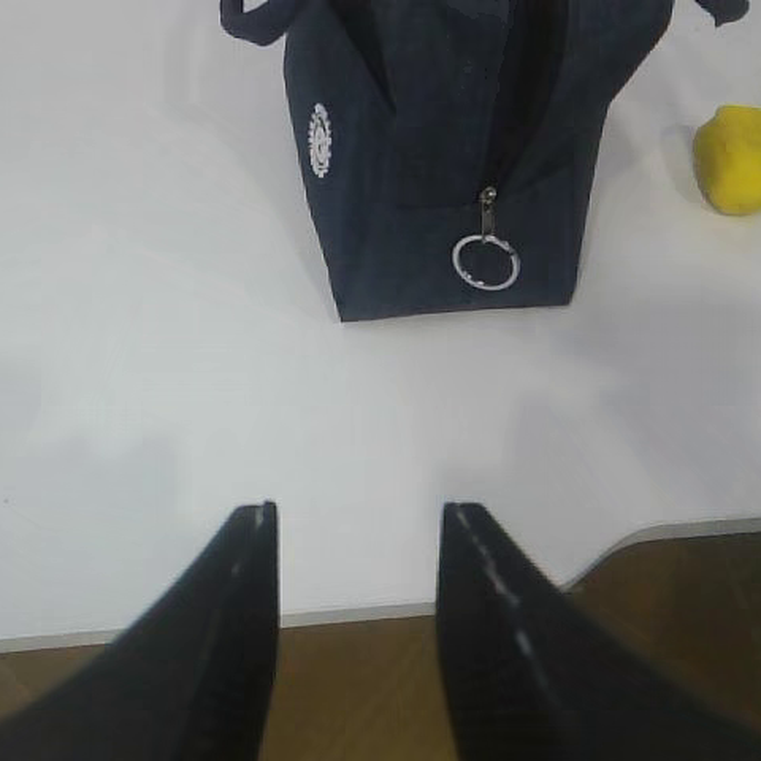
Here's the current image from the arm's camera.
Between the lemon @ (742, 149) and the bag @ (449, 118), the closer to the fingers is the bag.
